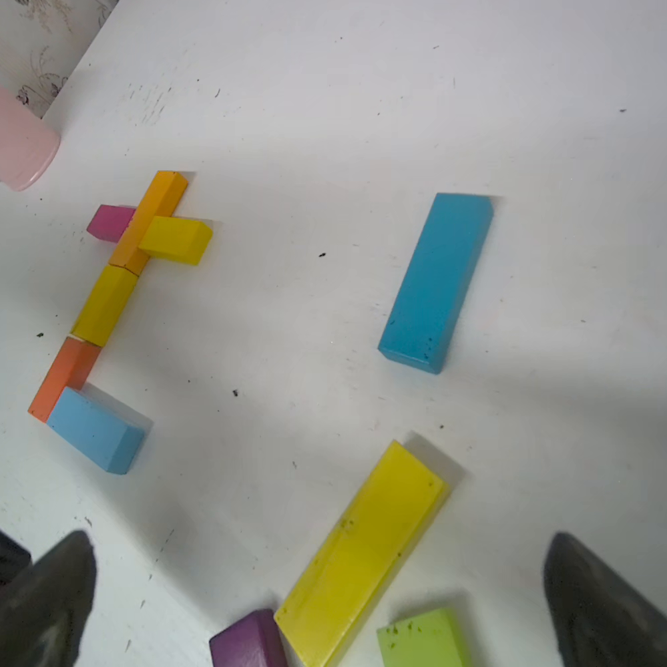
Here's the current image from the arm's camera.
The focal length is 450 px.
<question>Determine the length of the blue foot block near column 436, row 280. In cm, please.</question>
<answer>approx. 9.1 cm</answer>
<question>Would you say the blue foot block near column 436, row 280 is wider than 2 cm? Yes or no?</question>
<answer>yes</answer>
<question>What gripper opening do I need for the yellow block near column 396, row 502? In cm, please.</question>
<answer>approx. 3.0 cm</answer>
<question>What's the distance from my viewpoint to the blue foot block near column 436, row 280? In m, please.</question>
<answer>approx. 0.226 m</answer>
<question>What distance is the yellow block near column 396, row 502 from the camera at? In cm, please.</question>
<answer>approx. 19.2 cm</answer>
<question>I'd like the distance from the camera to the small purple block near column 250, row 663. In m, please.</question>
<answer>approx. 0.195 m</answer>
